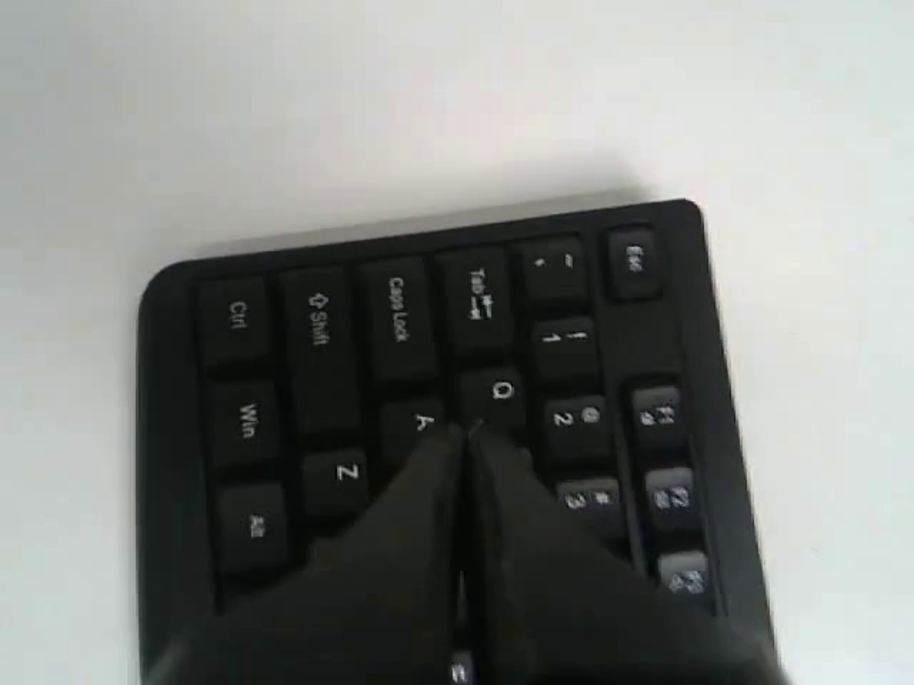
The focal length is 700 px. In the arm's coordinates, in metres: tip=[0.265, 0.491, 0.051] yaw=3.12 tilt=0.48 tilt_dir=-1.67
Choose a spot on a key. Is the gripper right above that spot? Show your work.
Key: at (397, 281)
Where the gripper would land: (447, 472)
Offset right in the image ≈ -0.014 m
Offset up in the image ≈ 0.047 m
Image right, in the arm's axes = (cos(yaw), sin(yaw)) = (cos(3.12), sin(3.12)) = (-1.000, 0.022)
Image up, in the arm's axes = (-sin(yaw), cos(yaw)) = (-0.022, -1.000)
Move = offset right × image right + offset up × image up = -0.014 × (-1.000, 0.022) + 0.047 × (-0.022, -1.000) = (0.013, -0.047) m
New position = tip + move = (0.265, 0.491) + (0.013, -0.047) = (0.278, 0.444) m
Distance to move = √(0.013² + (-0.047)²) = 0.049 m
Lined up (within 0.02 m)? 0.049 ≥ 0.02, so no
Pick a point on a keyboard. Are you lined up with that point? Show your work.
Keyboard: at (300, 367)
Where the gripper would land: (447, 472)
Offset right in the image ≈ -0.037 m
Offset up in the image ≈ 0.026 m
Image right, in the arm's axes = (cos(yaw), sin(yaw)) = (cos(3.12), sin(3.12)) = (-1.000, 0.022)
Image up, in the arm's axes = (-sin(yaw), cos(yaw)) = (-0.022, -1.000)
Move = offset right × image right + offset up × image up = -0.037 × (-1.000, 0.022) + 0.026 × (-0.022, -1.000) = (0.036, -0.027) m
New position = tip + move = (0.265, 0.491) + (0.036, -0.027) = (0.301, 0.464) m
Distance to move = √(0.036² + (-0.027)²) = 0.045 m
Lined up (within 0.02 m)? 0.045 ≥ 0.02, so no
